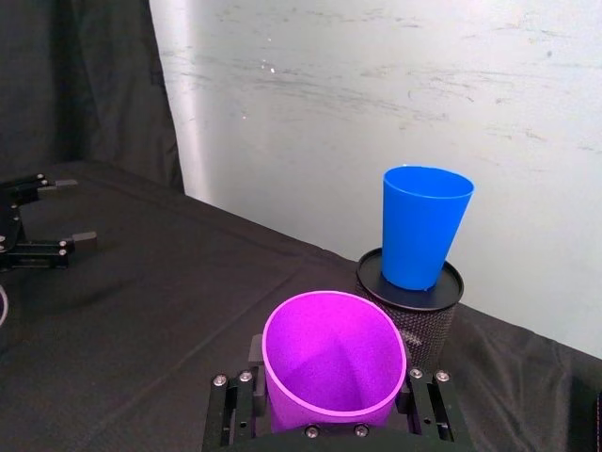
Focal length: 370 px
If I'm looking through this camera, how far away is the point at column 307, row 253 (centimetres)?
~49.1 centimetres

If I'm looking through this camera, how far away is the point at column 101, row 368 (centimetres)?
~32.3 centimetres

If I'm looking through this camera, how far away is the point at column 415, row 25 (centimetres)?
~60.0 centimetres

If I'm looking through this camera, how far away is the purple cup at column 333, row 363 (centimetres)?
~16.5 centimetres

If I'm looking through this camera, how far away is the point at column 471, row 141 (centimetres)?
~61.9 centimetres

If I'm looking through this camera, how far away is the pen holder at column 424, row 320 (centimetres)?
~26.8 centimetres

